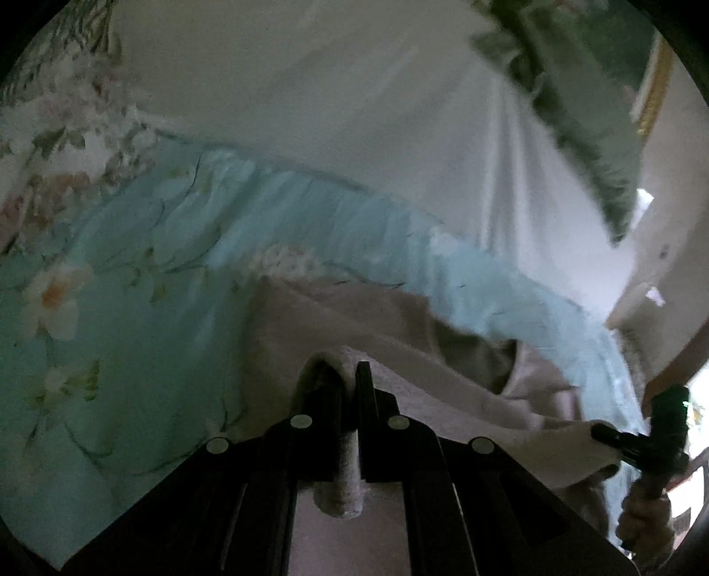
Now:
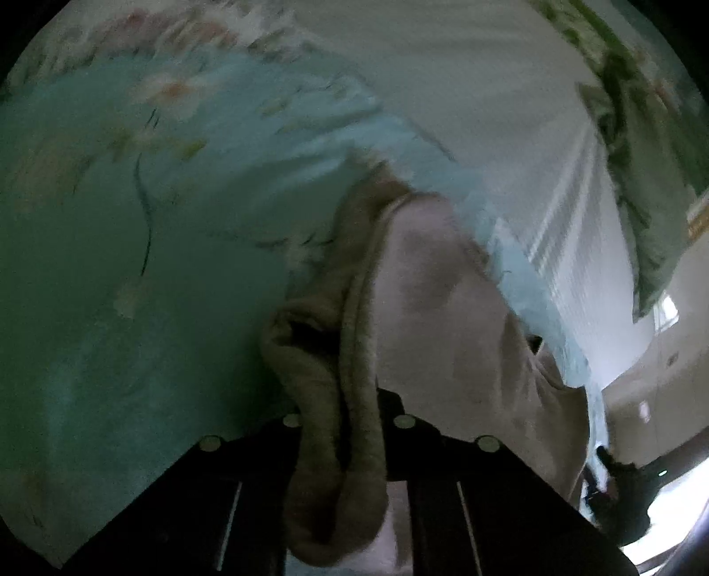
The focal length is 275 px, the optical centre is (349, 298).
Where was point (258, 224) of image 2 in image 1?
[178, 437]
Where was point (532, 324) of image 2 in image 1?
[504, 326]
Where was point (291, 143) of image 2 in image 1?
[170, 309]
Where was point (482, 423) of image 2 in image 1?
hidden
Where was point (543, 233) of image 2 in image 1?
[488, 215]
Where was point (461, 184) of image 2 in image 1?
[377, 214]
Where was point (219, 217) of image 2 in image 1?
[147, 447]
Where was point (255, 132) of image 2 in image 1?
[134, 318]
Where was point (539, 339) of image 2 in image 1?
[516, 340]
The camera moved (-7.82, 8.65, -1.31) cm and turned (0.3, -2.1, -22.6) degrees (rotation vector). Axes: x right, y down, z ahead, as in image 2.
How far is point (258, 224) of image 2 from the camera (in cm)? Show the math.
Match in image 1: (178, 437)
Lens distortion: too large to triangulate
Estimated depth ≈ 15.3 cm
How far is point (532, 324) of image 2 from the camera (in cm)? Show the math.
Match in image 1: (504, 326)
Lens distortion: too large to triangulate
Estimated depth ≈ 36.1 cm
